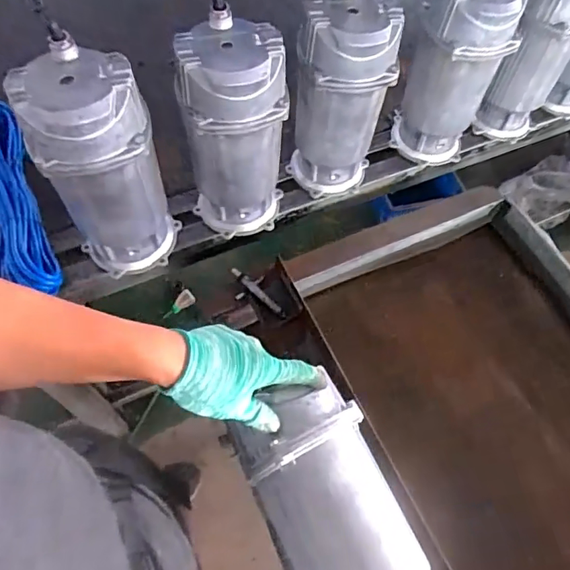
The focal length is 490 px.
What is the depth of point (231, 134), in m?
0.612
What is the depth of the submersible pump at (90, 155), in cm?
61.4
